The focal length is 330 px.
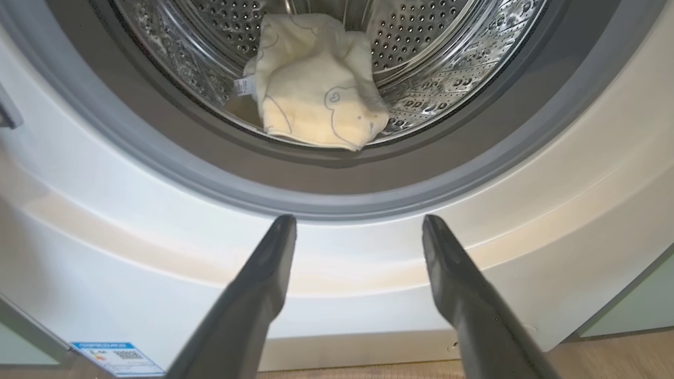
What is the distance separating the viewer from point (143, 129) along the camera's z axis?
202mm

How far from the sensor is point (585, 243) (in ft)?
0.857

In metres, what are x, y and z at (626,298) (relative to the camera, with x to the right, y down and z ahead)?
(0.320, 0.122, 0.339)

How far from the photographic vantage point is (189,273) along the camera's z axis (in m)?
0.284

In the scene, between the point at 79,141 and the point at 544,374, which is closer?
the point at 544,374

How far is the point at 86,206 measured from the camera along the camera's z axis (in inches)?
9.50

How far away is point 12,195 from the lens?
8.70 inches

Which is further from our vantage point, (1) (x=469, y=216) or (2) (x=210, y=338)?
(1) (x=469, y=216)

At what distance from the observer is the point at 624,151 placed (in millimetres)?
209

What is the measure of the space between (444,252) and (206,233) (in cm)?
22.2

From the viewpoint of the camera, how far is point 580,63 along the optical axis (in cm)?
17.2

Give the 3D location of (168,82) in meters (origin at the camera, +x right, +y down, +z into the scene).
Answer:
(-0.118, -0.075, 0.237)

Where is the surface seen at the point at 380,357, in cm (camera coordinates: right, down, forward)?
(5.5, 21.1, 42.1)

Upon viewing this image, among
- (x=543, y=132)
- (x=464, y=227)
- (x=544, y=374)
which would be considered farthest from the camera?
(x=464, y=227)

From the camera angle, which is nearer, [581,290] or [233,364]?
[233,364]

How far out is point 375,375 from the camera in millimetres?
340

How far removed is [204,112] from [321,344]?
281 mm

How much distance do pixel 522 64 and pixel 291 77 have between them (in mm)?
182

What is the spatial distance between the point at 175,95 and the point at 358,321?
0.884ft

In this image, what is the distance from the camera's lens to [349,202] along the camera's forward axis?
0.252m

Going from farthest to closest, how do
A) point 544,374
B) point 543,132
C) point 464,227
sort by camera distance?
point 464,227, point 543,132, point 544,374

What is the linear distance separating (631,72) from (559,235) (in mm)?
132

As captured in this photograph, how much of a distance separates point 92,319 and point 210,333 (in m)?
0.357
